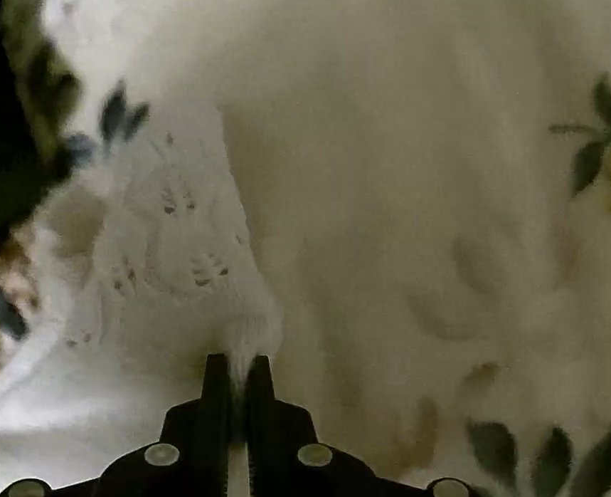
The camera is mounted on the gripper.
1. What is the Euclidean distance between pixel (102,37) and pixel (188,72), in millimeters?
60 mm.
2. Let me know the depth of pixel (414,129). I need it in millimeters.
123 mm.
3. Would you say pixel (102,37) or pixel (523,394) is farther from the camera?
Pixel (102,37).
4. Pixel (188,72) or pixel (476,76): which one is nearer the camera?
Pixel (476,76).
5. Please report the distance between the lens and pixel (545,371). I need it in millimeters.
108 mm.
6. What distance is pixel (493,94) from the camera at, in millimeters?
116 mm.
